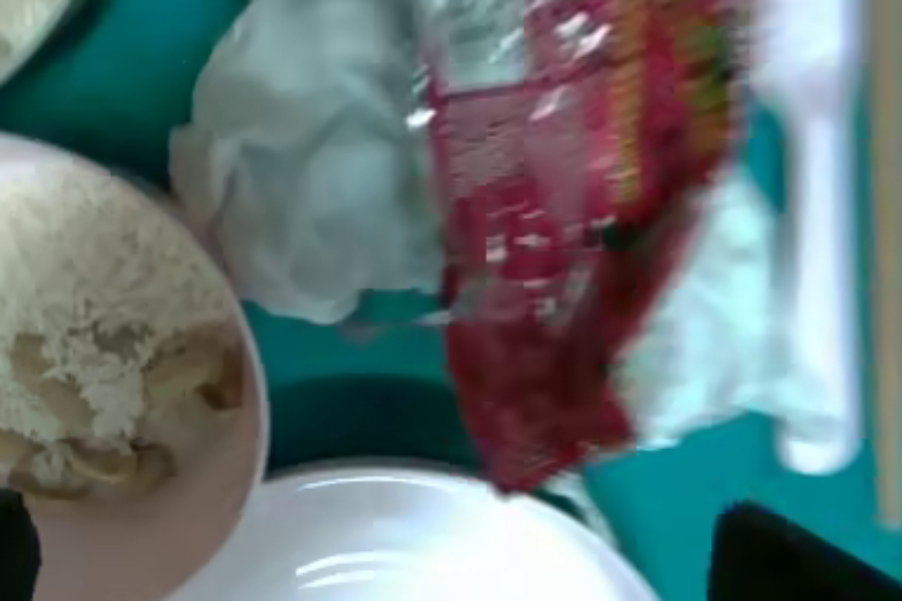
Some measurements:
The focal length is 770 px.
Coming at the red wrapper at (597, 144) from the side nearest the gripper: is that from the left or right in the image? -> Left
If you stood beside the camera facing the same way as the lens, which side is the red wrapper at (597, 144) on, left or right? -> Right
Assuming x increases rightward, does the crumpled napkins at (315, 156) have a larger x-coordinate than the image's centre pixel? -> No
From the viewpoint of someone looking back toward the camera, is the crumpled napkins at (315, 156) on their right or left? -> Right
